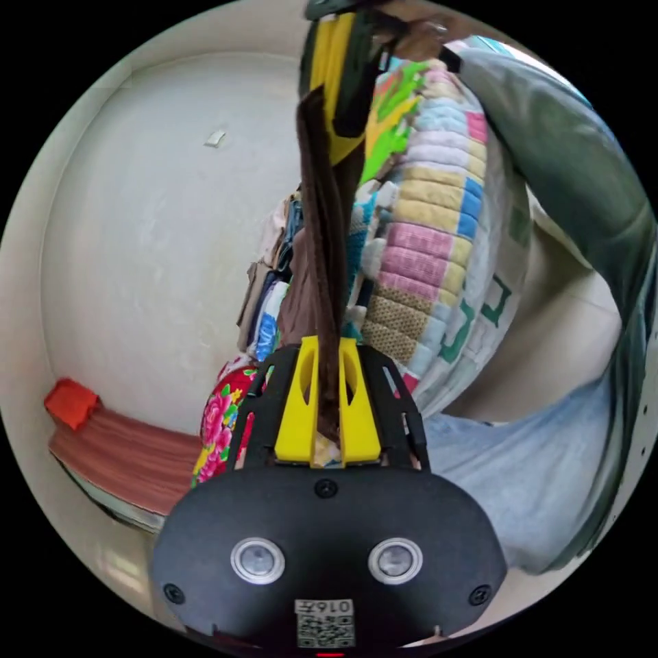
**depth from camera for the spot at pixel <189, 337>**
125.0cm

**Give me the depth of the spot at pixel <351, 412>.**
7.5cm

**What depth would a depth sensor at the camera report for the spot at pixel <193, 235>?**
104.8cm

